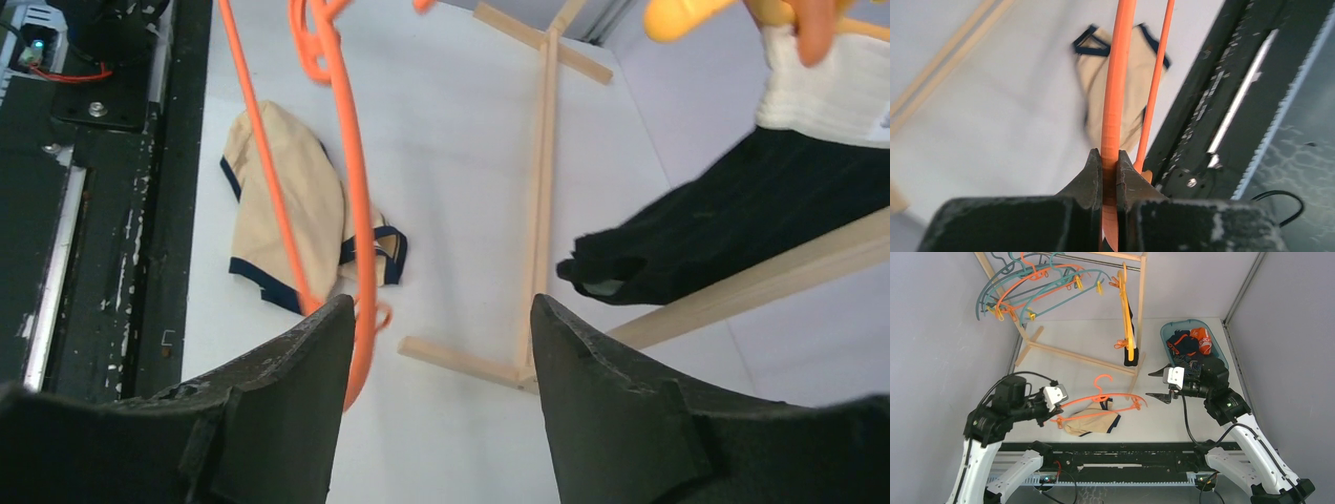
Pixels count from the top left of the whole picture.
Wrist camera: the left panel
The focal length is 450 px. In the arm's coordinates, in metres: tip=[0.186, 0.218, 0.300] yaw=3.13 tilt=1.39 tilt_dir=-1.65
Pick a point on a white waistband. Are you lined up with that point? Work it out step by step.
White waistband: at (813, 96)
Going straight down, the gripper lands at: (328, 420)
Offset right in the image: about 0.185 m
Offset up in the image: about 0.122 m
Image right, in the arm's axes = (cos(yaw), sin(yaw)) = (cos(3.13), sin(3.13)) = (-1.000, 0.012)
Image up, in the arm's axes = (-sin(yaw), cos(yaw)) = (-0.012, -1.000)
Move = offset right * image right + offset up * image up = 0.185 * (-1.000, 0.012) + 0.122 * (-0.012, -1.000) = (-0.186, -0.120) m
Goal = tip + move = (0.186, 0.218) + (-0.186, -0.120) = (0.000, 0.098) m
Length of the move = sqrt((-0.186)^2 + (-0.120)^2) = 0.221 m
Lined up (within 0.02 m)? 0.221 >= 0.02, so no
